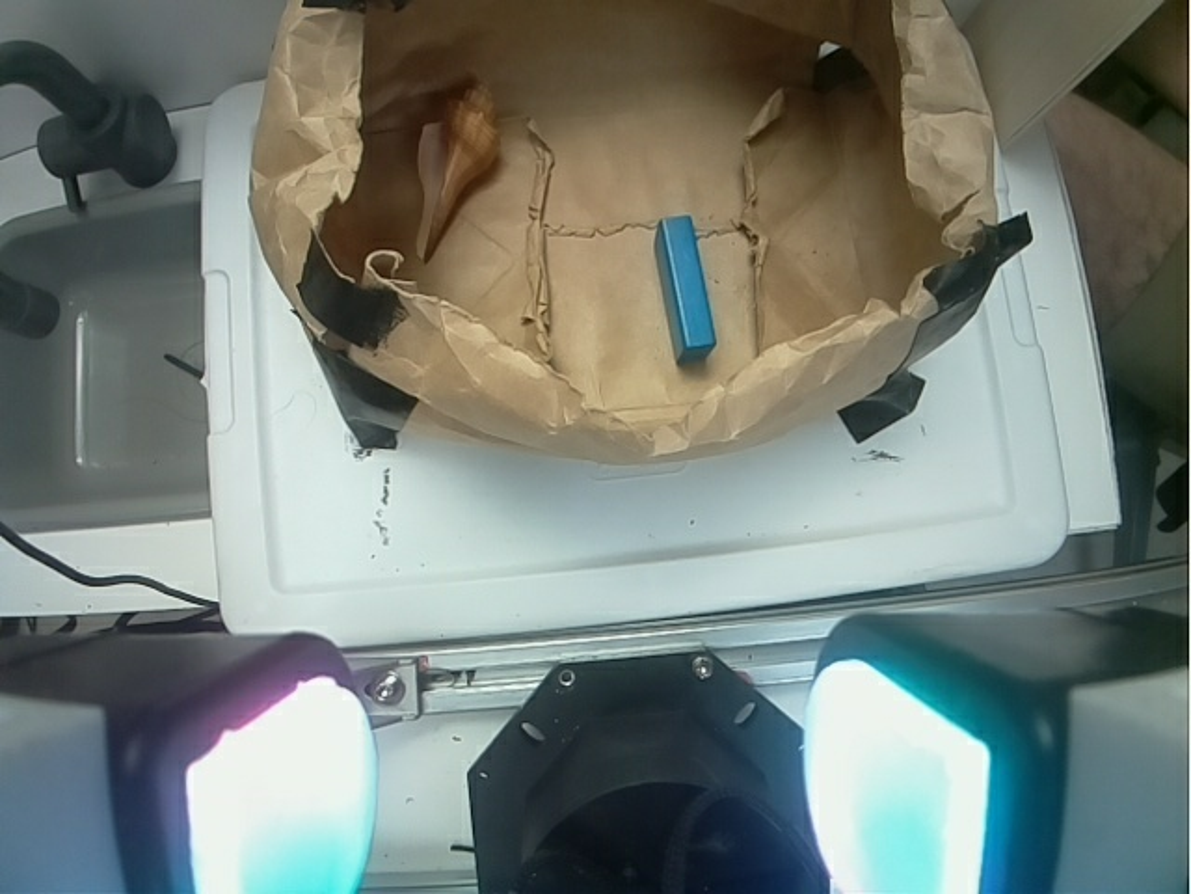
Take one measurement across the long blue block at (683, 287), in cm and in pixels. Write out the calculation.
Physical size ≈ 6.6 cm
Edges: (670, 217), (698, 361)
Size in pixels = √((698 − 670)² + (361 − 217)²) = 147 px
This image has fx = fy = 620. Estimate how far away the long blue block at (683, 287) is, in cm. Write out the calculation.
Distance from the camera = focal length × physical size ÷ size in pixels = 620 × 6.6 ÷ 147 = 27.8 cm
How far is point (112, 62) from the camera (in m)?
0.287
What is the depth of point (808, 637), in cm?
28.1
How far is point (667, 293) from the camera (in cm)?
28.9
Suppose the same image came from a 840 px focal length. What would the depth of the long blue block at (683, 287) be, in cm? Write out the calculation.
Distance from the camera = focal length × physical size ÷ size in pixels = 840 × 6.6 ÷ 147 = 37.7 cm
